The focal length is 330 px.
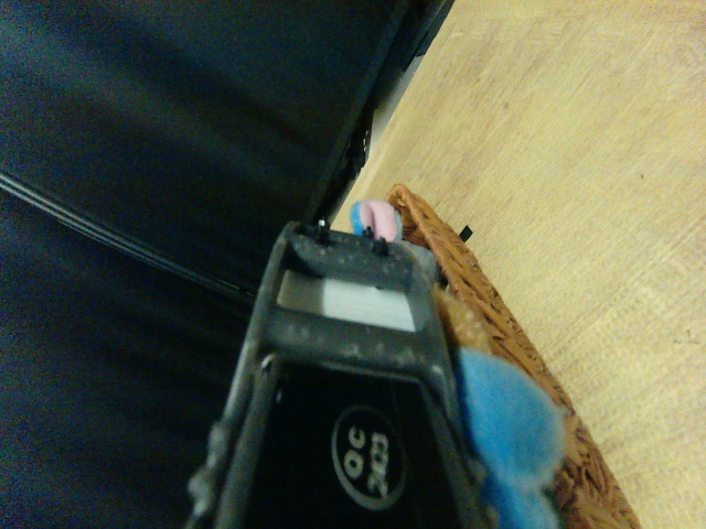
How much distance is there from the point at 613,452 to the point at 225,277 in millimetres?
666

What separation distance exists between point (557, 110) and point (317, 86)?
438 millimetres

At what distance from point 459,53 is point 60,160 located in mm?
671

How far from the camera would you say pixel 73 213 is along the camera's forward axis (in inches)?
23.44

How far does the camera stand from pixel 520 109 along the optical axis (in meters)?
0.275

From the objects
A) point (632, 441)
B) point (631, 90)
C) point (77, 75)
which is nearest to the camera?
point (632, 441)

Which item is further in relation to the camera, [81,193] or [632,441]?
[81,193]

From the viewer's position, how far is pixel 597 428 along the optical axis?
139 mm

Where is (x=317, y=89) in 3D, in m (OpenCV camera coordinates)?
(0.000, -0.275, 0.590)

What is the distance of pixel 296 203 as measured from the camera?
67.0 cm

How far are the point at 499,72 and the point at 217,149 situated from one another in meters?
0.471

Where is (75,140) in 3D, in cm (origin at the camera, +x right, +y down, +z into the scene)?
(-41.4, -16.4, 55.1)

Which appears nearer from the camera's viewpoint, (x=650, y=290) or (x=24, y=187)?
(x=650, y=290)

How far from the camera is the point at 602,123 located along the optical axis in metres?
0.197

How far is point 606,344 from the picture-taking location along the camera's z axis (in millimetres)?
150

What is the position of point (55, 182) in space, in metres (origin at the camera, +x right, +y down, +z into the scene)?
(-0.464, -0.095, 0.570)

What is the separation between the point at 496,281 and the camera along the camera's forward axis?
0.226 metres

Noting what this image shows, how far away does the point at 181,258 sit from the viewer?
66.7 centimetres

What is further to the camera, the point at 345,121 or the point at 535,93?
the point at 345,121

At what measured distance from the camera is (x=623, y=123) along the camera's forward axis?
0.185 m

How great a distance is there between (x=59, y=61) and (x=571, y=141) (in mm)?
688

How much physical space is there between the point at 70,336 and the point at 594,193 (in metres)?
0.748

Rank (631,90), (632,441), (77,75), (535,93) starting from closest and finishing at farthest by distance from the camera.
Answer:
(632,441) < (631,90) < (535,93) < (77,75)
